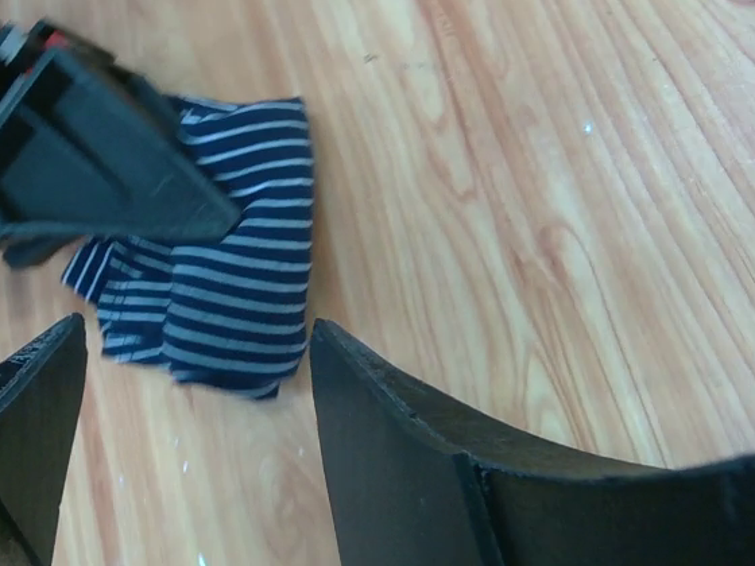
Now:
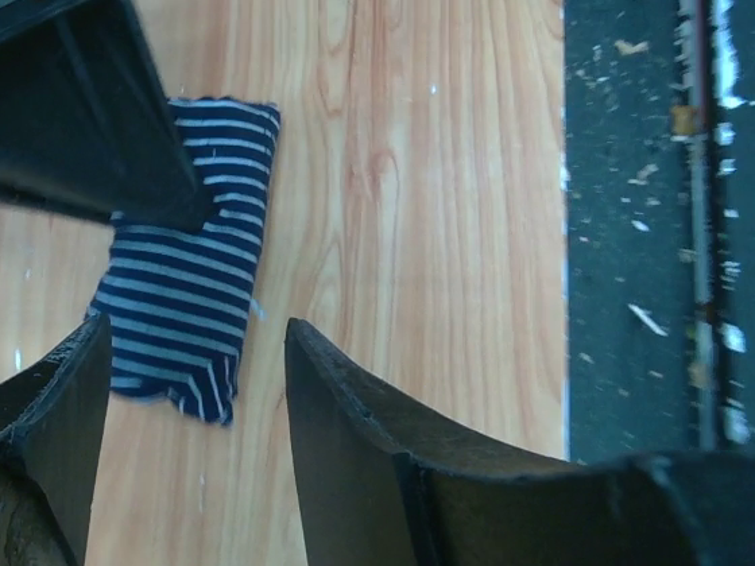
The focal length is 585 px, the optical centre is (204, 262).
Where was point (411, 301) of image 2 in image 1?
[676, 408]
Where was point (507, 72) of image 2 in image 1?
[686, 71]
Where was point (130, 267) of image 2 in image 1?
moved
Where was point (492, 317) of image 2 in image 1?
out of view
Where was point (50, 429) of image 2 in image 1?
on the gripper
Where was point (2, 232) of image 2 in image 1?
[146, 425]
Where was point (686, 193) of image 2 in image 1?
out of view
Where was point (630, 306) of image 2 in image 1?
out of view
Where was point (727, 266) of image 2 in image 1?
out of view
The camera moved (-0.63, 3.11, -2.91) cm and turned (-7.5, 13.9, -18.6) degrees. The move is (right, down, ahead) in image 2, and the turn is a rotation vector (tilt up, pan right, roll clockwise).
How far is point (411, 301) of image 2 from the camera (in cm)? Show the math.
Match in image 1: (676, 408)
Lens distortion: too large to triangulate
Estimated depth ≈ 19.6 cm
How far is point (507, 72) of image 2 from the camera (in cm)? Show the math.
Match in image 1: (686, 71)
Lens distortion: too large to triangulate
Estimated depth ≈ 19.3 cm
